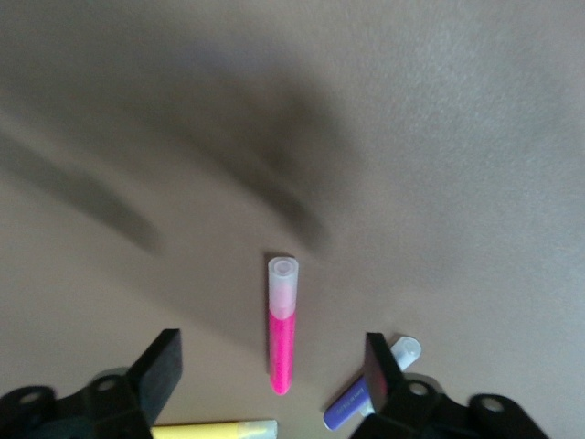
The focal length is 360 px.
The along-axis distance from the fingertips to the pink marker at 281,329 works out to 4 cm.
